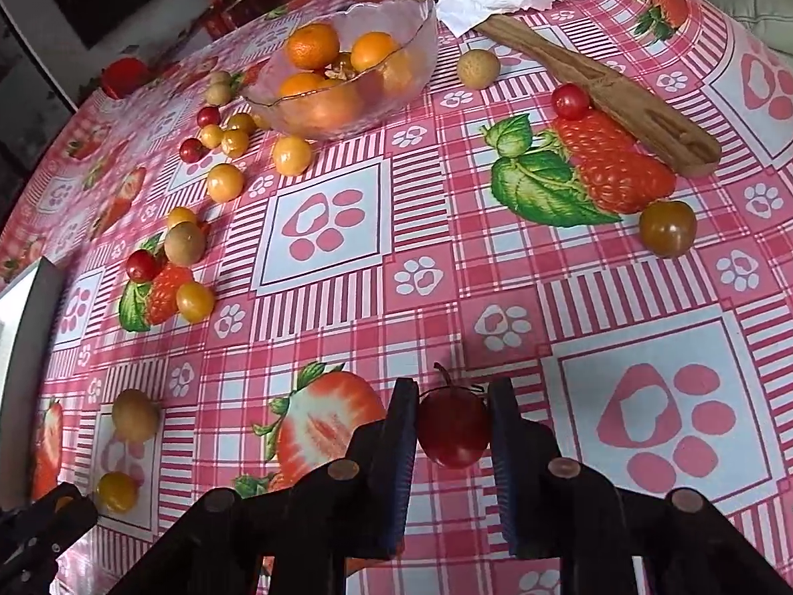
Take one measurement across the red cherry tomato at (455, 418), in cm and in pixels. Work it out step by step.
True size ~ 2.3 cm
Endpoints: (437, 464), (469, 386)
Size in pixels = sqrt((469 - 437)**2 + (464 - 386)**2) = 84 px
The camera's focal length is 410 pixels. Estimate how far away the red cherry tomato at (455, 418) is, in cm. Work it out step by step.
Depth = focal length * true size / size in pixels = 410 * 2.3 / 84 = 11.2 cm
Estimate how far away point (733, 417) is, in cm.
10.8
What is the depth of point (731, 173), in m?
0.152
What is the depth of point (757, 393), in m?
0.109
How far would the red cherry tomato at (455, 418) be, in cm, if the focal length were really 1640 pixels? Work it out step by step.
Depth = focal length * true size / size in pixels = 1640 * 2.3 / 84 = 44.9 cm
